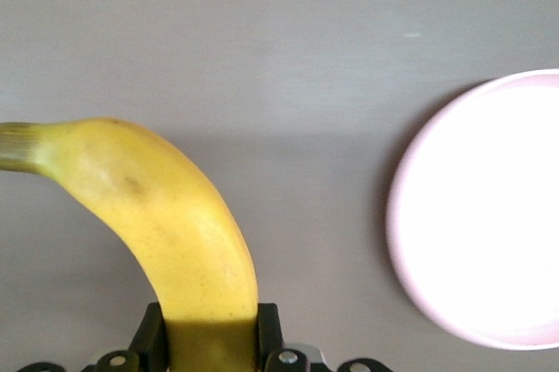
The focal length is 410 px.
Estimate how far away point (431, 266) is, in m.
0.297
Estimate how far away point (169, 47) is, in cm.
29.3
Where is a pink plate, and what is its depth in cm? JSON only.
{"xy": [482, 213], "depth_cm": 29.3}
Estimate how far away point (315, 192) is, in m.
0.304
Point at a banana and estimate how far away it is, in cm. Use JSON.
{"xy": [116, 165], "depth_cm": 13.4}
